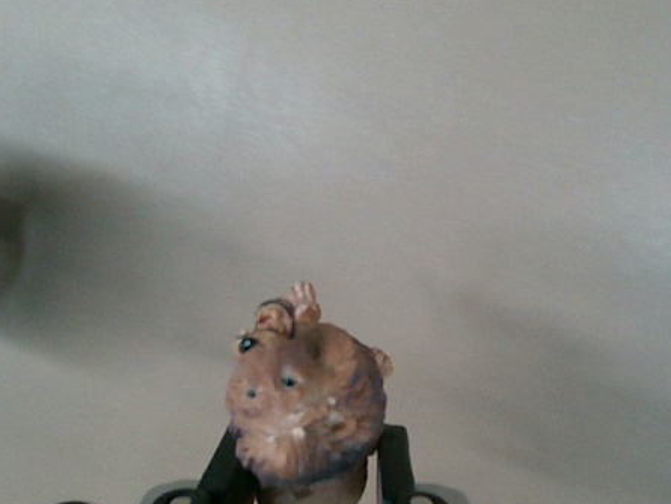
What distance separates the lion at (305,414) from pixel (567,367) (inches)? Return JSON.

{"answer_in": 8.9}

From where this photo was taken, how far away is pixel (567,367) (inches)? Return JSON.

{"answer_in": 11.7}

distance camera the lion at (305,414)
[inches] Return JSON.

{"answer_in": 4.5}

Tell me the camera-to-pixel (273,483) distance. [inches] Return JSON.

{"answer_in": 4.5}

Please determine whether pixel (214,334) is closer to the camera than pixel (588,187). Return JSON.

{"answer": false}

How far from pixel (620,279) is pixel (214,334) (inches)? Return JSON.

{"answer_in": 8.6}

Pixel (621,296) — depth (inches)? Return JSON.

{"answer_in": 11.4}

